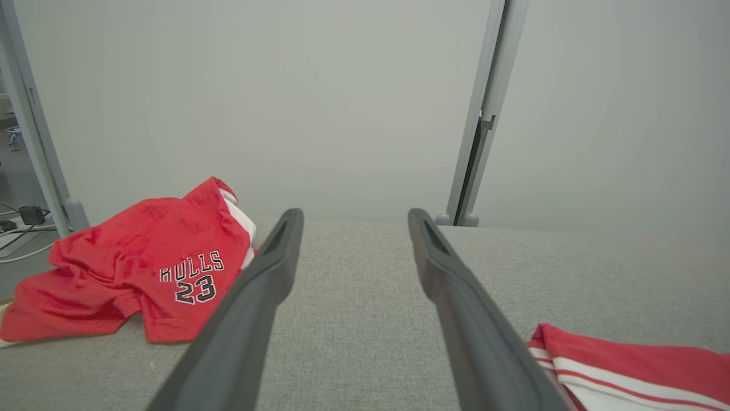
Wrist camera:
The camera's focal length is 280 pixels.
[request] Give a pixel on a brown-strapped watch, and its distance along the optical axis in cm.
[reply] I don't see a brown-strapped watch.
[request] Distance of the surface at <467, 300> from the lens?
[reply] It's roughly 7 centimetres from the lens.
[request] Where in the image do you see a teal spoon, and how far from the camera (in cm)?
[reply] No teal spoon in view, so I can't say.
